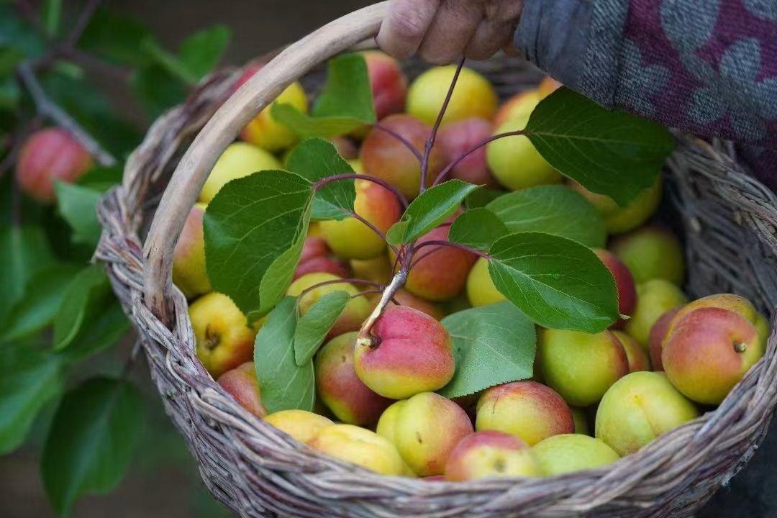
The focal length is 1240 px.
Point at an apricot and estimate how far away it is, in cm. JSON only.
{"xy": [640, 411], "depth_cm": 55.4}
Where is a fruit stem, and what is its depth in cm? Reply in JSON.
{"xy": [437, 127], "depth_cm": 63.1}
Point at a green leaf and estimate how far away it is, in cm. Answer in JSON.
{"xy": [257, 237], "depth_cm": 59.4}
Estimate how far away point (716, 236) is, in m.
0.644
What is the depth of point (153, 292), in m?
0.582
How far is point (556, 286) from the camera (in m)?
0.566
